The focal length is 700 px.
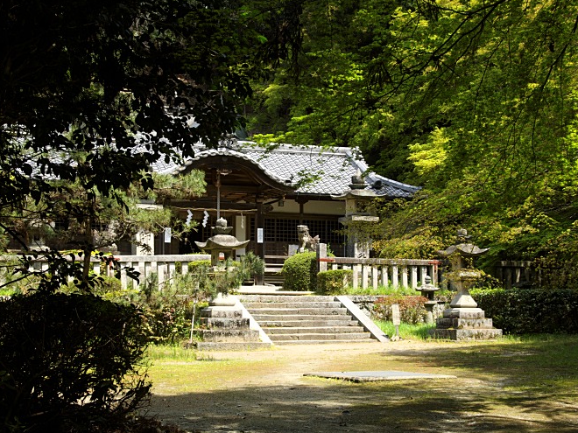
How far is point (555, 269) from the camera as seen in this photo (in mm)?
19060

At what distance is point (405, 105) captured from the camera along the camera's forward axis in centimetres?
810

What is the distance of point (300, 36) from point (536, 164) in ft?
16.5

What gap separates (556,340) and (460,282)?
2.55 m

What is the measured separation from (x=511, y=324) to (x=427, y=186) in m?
8.82

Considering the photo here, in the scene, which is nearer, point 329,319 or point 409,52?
point 409,52

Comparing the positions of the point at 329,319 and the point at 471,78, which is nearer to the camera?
the point at 471,78

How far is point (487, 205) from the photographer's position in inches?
379

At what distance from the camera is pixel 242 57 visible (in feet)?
16.9

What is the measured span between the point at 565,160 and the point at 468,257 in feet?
25.2

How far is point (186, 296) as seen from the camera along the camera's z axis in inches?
597

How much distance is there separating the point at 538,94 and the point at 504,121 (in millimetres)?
1582

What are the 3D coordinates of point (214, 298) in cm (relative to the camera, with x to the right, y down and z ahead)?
(-159, 177, 1500)

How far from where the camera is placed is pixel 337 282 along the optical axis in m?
19.1

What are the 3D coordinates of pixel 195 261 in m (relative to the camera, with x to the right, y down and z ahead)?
(-2.40, 1.17, 17.93)

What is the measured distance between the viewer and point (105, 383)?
14.3 ft

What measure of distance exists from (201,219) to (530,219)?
46.4ft

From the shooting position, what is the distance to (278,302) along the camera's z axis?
18.2 meters

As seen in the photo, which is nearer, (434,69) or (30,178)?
(30,178)

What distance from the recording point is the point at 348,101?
7.18 m

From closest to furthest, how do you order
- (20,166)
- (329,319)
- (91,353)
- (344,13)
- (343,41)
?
(91,353) → (20,166) → (343,41) → (344,13) → (329,319)

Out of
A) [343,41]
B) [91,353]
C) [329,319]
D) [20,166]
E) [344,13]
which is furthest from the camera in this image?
[329,319]

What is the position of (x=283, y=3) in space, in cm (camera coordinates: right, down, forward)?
(-5, -175, 575)
